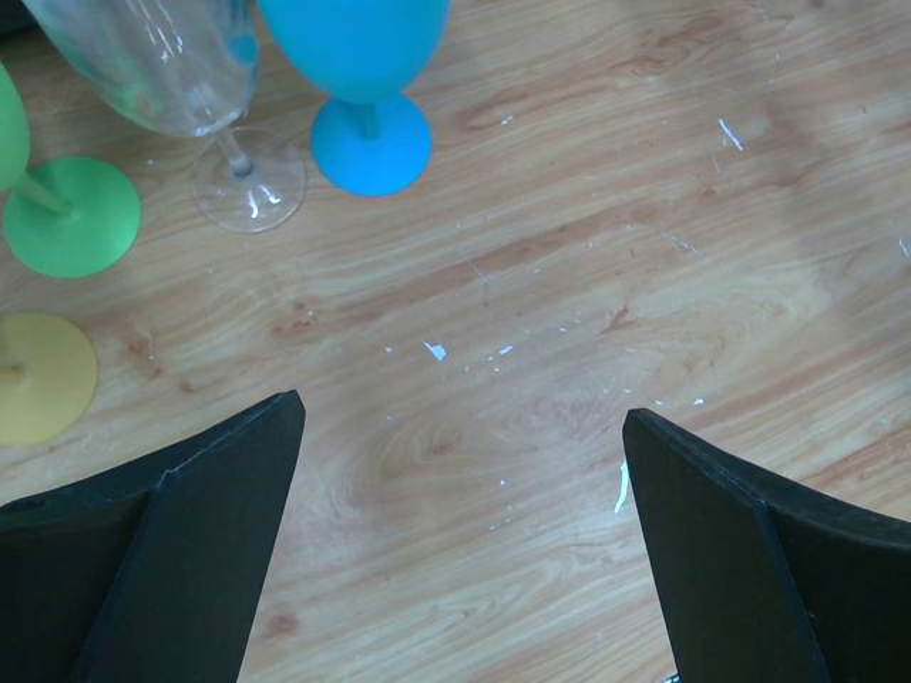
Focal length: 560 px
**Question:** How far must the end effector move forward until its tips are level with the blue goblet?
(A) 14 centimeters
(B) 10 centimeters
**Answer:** (A) 14 centimeters

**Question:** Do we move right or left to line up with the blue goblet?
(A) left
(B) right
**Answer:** (A) left

